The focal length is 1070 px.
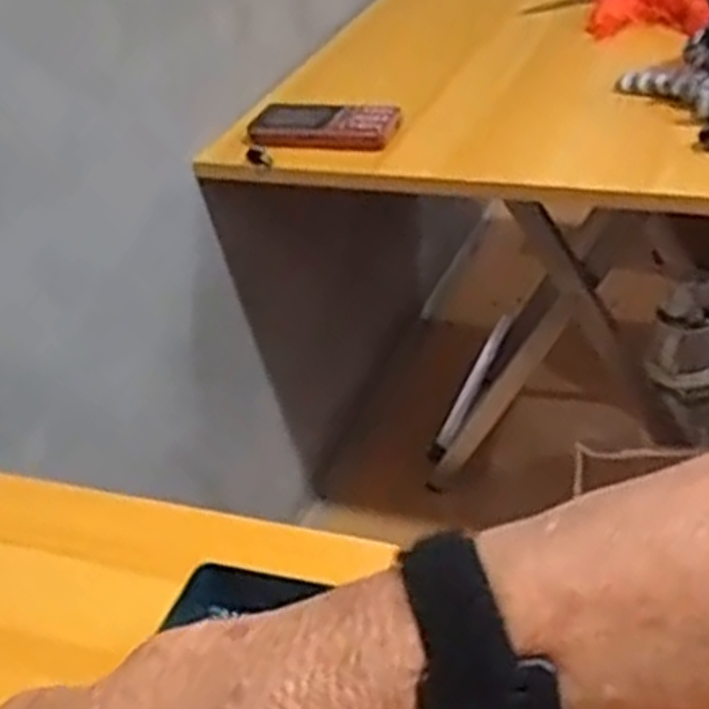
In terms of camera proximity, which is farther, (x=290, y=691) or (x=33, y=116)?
(x=33, y=116)

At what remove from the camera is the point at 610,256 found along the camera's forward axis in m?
1.129

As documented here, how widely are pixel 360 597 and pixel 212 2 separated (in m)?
0.758

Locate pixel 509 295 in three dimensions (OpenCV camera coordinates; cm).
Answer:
(24.7, -9.4, 169.4)

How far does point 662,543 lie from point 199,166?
725mm

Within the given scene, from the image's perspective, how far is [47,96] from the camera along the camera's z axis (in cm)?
76.1

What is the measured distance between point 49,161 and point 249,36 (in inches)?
11.86

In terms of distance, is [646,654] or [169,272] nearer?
[646,654]

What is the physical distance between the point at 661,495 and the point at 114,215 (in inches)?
25.13

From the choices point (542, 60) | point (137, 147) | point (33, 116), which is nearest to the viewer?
point (33, 116)

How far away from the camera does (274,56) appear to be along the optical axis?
104.1 centimetres

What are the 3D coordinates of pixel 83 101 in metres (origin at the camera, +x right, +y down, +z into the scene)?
(-0.200, -0.186, 0.788)

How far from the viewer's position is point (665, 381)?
3.566 feet

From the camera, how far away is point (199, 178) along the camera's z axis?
36.81 inches

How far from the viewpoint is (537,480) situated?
4.372ft

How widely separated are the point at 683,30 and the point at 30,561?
33.21 inches

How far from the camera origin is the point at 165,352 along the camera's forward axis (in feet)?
3.034

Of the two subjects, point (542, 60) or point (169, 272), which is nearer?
point (169, 272)

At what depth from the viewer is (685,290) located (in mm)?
1037

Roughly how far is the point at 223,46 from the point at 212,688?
77.1cm

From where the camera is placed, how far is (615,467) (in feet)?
2.844

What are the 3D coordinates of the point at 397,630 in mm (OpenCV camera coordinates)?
(11, 71, 272)

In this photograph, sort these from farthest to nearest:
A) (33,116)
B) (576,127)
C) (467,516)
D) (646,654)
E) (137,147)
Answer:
1. (467,516)
2. (576,127)
3. (137,147)
4. (33,116)
5. (646,654)
